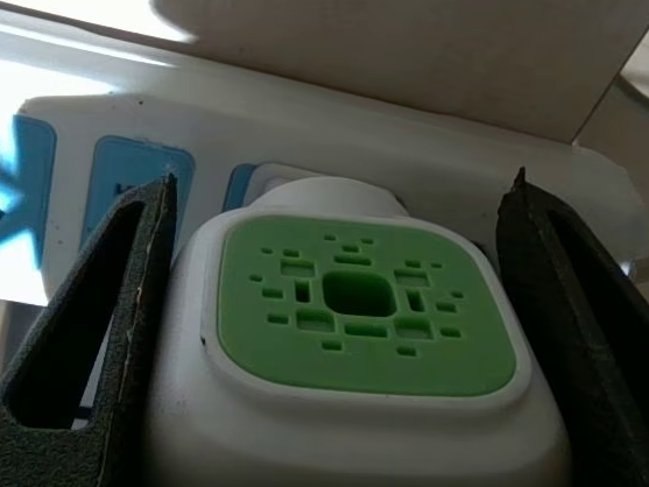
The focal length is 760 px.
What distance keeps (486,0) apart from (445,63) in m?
0.015

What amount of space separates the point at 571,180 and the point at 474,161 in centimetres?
2.1

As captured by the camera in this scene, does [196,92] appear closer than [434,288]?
No

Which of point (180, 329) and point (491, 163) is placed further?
point (491, 163)

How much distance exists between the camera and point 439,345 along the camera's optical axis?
85 mm

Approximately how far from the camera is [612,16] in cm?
16.2

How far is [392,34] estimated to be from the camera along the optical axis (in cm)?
16.0

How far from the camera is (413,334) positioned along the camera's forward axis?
0.087 metres

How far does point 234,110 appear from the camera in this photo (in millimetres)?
150

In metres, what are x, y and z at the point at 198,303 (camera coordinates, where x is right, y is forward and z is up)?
(-0.015, 0.086, -0.007)

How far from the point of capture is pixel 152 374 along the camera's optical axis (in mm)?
86

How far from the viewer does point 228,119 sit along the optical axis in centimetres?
14.9

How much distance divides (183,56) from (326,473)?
10.9 cm

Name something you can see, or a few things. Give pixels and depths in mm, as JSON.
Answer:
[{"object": "strip", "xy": [182, 104], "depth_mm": 148}]

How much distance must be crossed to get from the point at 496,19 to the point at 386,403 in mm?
109

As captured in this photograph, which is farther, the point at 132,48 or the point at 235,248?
the point at 132,48

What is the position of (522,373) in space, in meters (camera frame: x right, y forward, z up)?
(0.021, 0.084, -0.014)

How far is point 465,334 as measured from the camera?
87mm
